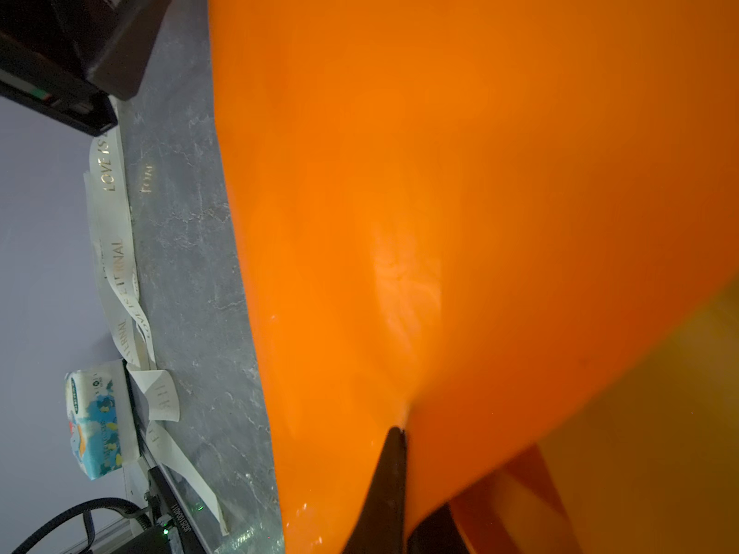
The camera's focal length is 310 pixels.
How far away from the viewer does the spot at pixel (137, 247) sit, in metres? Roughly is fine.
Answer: 0.38 m
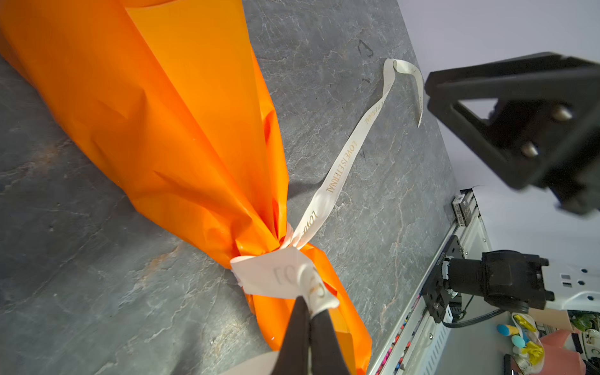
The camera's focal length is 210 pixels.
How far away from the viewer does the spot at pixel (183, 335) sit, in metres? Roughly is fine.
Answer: 0.18 m
